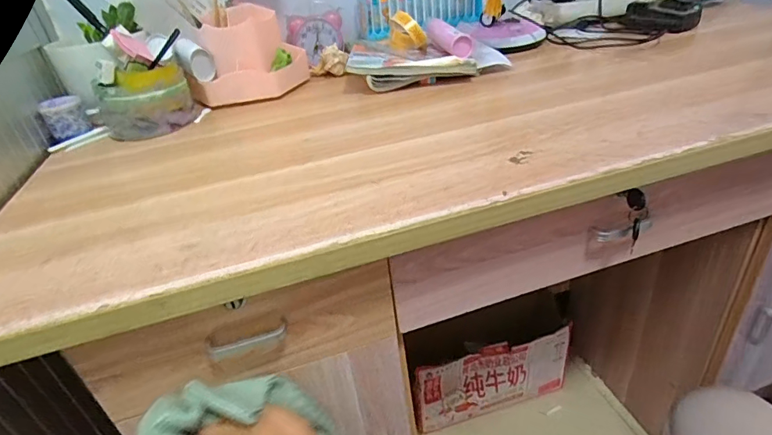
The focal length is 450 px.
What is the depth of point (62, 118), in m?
0.609
